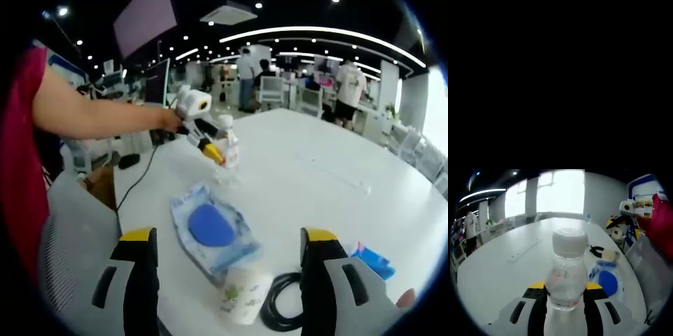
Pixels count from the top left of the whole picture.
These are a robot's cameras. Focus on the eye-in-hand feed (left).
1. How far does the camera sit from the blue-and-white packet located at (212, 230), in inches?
10.5 inches
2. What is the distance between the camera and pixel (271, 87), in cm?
245.9 centimetres
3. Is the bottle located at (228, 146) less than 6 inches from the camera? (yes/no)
no
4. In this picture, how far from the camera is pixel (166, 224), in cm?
28.7 centimetres
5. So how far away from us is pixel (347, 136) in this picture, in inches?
25.6 inches
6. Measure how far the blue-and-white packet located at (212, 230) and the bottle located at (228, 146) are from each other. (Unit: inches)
6.9 inches
